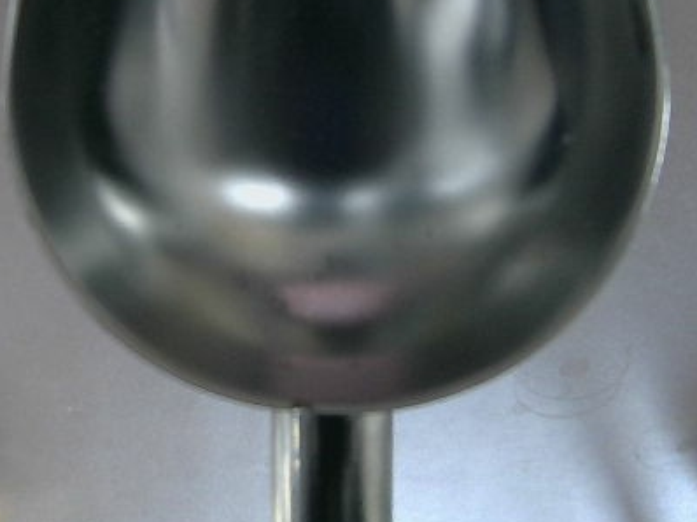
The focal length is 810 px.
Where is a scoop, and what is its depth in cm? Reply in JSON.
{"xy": [338, 98], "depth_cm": 9.9}
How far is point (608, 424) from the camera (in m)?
0.466
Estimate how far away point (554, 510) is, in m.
0.520
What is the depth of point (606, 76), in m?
0.108
